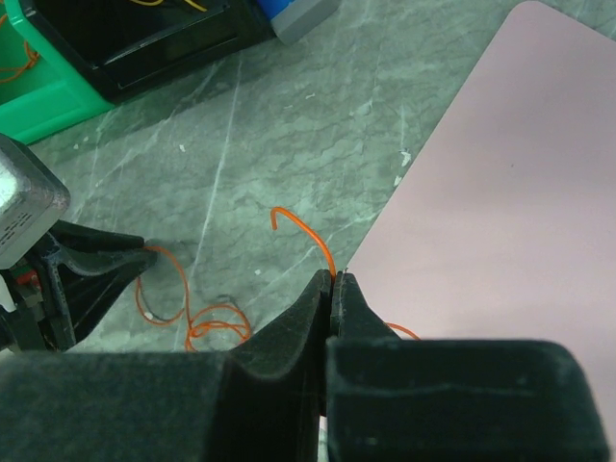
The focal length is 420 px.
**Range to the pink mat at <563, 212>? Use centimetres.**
24.2

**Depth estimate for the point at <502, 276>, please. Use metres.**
0.254

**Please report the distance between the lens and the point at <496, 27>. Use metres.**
0.251

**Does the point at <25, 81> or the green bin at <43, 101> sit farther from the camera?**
point at <25, 81>

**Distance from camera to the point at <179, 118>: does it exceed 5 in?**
Yes

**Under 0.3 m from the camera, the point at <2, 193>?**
Yes

